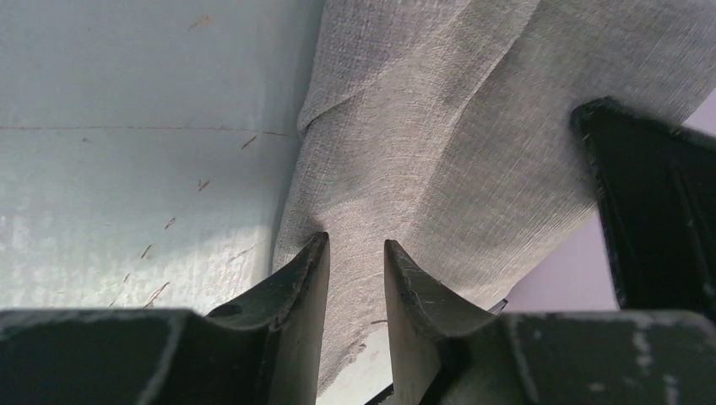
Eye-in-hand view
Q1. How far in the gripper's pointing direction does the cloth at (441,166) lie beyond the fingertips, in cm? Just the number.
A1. 4.8

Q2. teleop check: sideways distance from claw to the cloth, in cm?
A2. right 4.2

